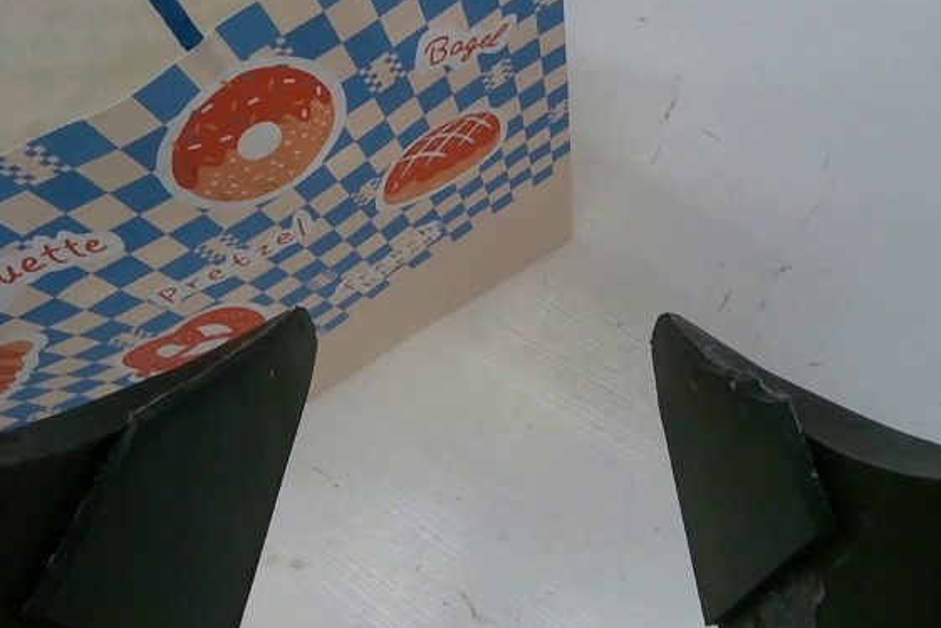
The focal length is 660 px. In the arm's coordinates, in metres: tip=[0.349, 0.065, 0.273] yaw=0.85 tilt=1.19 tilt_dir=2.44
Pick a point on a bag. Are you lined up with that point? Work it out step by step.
Bag: pixel (351, 157)
Going straight down, the gripper lands at: (517, 409)
Error right in the image ≈ -0.045 m
Error up in the image ≈ 0.060 m
Image right, in the arm's axes = (cos(yaw), sin(yaw)) = (cos(0.85), sin(0.85)) = (0.660, 0.751)
Image up, in the arm's axes = (-sin(yaw), cos(yaw)) = (-0.751, 0.660)
Move = error right × image right + error up × image up = -0.045 × (0.660, 0.751) + 0.060 × (-0.751, 0.660) = (-0.075, 0.006) m
Goal = tip + move = (0.349, 0.065) + (-0.075, 0.006) = (0.274, 0.071) m
Length of the move = √((-0.075)² + 0.006²) = 0.075 m
Lined up (within 0.02 m)? 0.075 ≥ 0.02, so no
